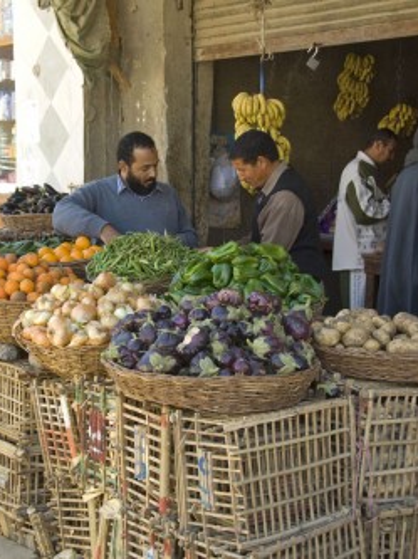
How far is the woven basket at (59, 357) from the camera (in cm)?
370.3
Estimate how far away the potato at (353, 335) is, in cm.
346.1
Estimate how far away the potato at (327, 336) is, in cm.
350.0
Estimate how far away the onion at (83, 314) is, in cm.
380.1
